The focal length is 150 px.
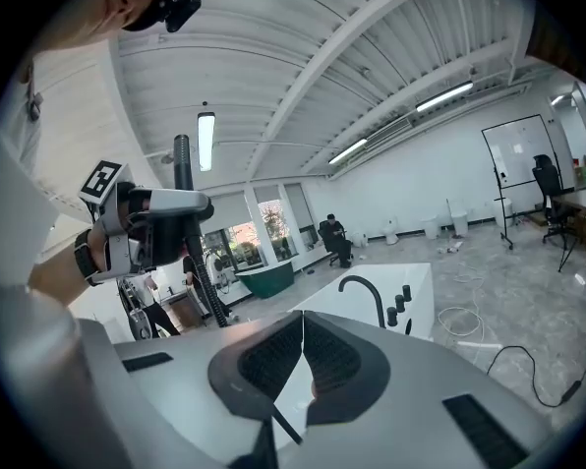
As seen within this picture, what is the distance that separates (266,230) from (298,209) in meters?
1.235

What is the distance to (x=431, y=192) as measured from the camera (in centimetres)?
273.6

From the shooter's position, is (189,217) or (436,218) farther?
(436,218)

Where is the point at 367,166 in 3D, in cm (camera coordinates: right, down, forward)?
(223.7, -210.0, 398.9)

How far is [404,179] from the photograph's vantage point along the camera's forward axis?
3212mm

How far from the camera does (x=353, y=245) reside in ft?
15.186

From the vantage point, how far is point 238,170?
10.729 ft

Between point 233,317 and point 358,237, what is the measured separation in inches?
155.09

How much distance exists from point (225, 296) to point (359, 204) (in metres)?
4.721

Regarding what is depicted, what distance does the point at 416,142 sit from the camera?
2652 millimetres

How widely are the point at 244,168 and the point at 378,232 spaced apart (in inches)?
168.41

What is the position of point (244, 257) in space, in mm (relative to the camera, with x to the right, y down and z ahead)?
(-1221, 560, 3604)

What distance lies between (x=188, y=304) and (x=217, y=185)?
2.609 meters

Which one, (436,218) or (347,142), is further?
(347,142)

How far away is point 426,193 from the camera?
9.347 feet

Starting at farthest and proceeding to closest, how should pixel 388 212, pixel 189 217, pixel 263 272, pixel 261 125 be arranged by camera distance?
pixel 388 212, pixel 263 272, pixel 261 125, pixel 189 217

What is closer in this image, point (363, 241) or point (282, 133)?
point (282, 133)

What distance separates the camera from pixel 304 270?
13.111 feet

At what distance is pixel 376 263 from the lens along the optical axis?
8.953 ft

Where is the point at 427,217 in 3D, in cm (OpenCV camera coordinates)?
(326.5, -44.2, 280.8)

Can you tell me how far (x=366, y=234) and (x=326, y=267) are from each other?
6.997ft

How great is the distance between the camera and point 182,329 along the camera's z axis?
7.313 ft

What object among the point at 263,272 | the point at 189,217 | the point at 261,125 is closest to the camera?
the point at 189,217
